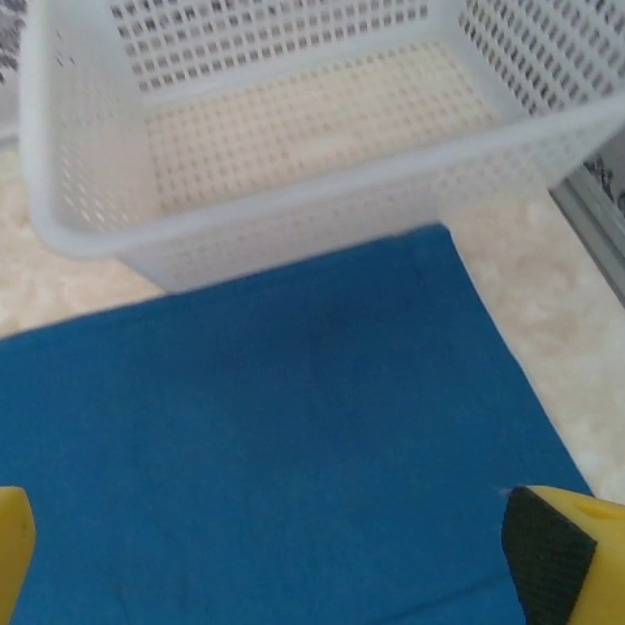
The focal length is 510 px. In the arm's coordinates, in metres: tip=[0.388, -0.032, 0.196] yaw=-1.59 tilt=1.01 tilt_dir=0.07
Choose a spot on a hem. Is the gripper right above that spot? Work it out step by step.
Hem: pixel (481, 307)
Where the gripper would land: (323, 584)
Gap right in the image ≈ 0.102 m
Gap up in the image ≈ 0.145 m
Image right, in the arm's axes = (cos(yaw), sin(yaw)) = (cos(-1.59), sin(-1.59)) = (-0.019, -1.000)
Image up, in the arm's axes = (-sin(yaw), cos(yaw)) = (1.000, -0.019)
Move = gap right · image right + gap up · image up = 0.102 · (-0.019, -1.000) + 0.145 · (1.000, -0.019) = (0.143, -0.105) m
Target = tip + move = (0.388, -0.032) + (0.143, -0.105) = (0.531, -0.137) m
Length of the move = √(0.143² + (-0.105)²) = 0.177 m
Lined up (within 0.02 m)? 0.177 ≥ 0.02, so no
